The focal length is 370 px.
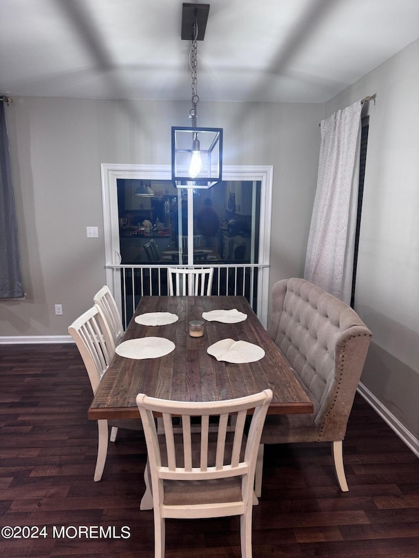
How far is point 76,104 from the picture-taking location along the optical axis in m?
3.69

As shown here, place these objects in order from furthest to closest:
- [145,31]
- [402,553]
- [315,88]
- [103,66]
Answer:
[315,88], [103,66], [145,31], [402,553]

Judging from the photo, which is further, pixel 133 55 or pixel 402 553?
pixel 133 55

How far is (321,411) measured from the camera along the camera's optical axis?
1.86m

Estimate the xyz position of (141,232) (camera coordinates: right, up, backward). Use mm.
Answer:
(-755, 513, -4059)

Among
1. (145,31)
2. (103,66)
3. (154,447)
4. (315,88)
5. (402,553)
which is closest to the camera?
(154,447)

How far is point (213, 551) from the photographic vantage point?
1634 millimetres

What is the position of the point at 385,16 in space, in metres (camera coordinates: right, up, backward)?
(0.98, 1.47, -2.06)

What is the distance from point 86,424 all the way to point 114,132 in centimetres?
279

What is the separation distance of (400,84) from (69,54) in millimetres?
2311

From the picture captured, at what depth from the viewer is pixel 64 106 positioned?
369cm

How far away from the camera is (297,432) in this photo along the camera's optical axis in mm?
1857

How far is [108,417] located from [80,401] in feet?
5.24

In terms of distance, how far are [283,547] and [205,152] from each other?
7.04ft

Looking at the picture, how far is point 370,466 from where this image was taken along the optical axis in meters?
2.19

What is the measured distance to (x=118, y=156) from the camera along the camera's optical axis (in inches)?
150

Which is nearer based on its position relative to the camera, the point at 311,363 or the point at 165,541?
the point at 165,541

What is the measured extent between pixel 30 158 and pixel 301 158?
281 cm

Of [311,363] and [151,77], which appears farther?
[151,77]

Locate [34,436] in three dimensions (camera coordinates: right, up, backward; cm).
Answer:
(-116, -105, -244)

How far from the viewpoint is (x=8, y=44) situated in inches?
96.9

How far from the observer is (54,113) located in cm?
369

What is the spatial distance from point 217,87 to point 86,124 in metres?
1.39
